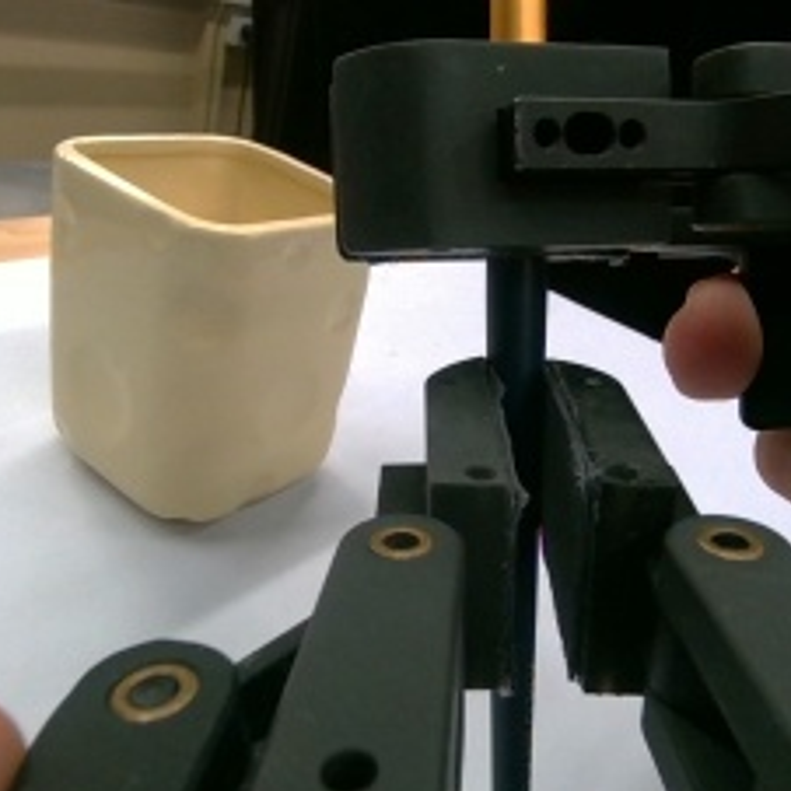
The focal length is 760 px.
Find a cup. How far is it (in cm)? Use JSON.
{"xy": [208, 288], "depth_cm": 21.4}
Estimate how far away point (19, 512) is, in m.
0.25
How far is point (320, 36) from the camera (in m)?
1.37
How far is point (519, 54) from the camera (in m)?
0.08
